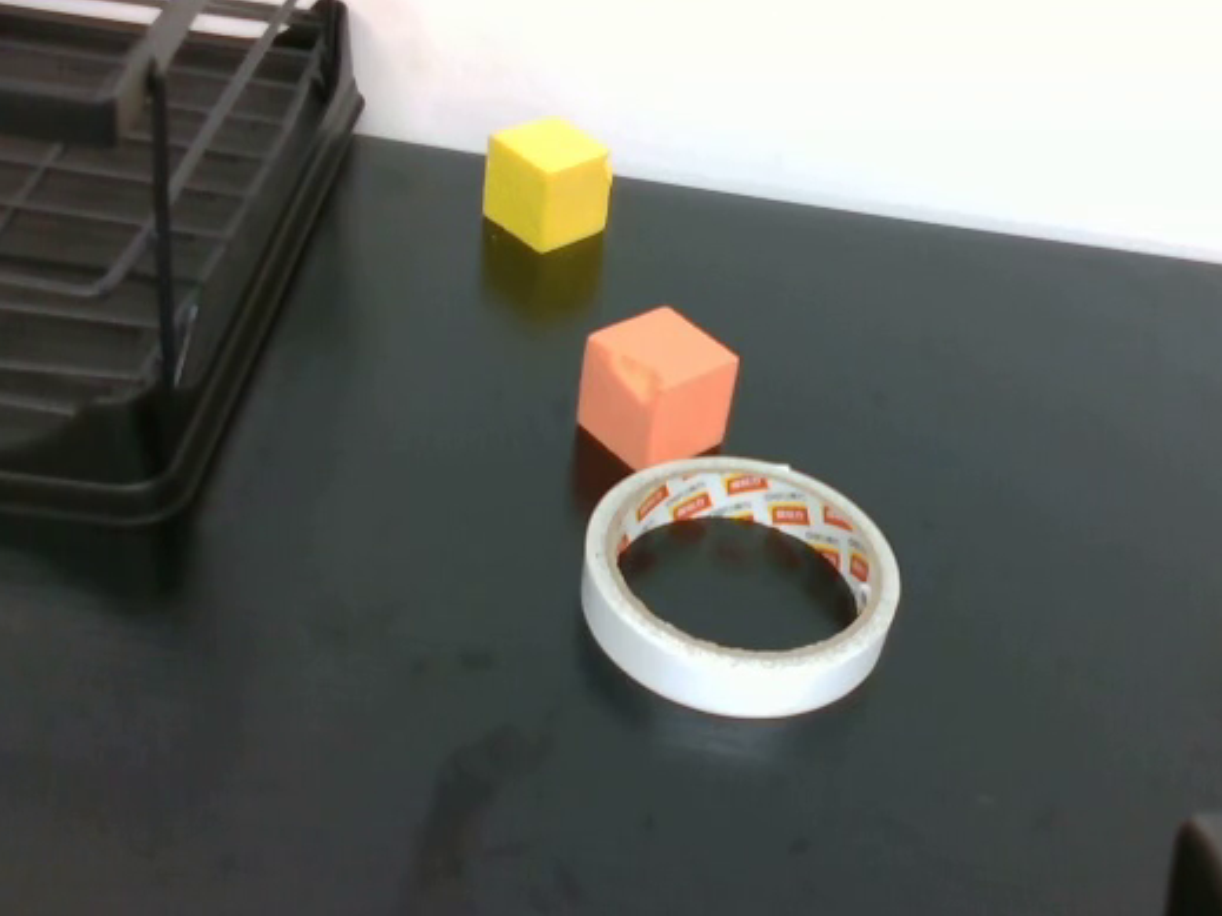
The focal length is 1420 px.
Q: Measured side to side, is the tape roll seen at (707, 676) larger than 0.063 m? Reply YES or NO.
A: YES
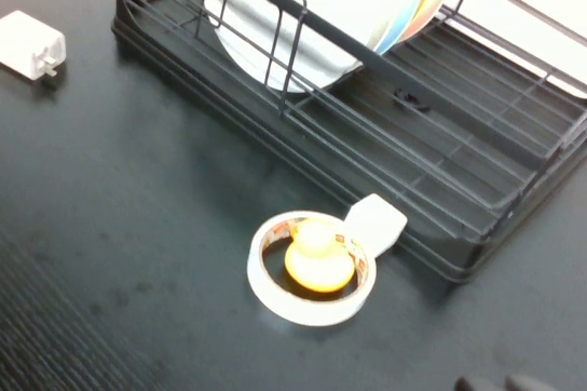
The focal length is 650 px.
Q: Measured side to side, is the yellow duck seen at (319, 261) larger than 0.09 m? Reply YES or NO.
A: NO
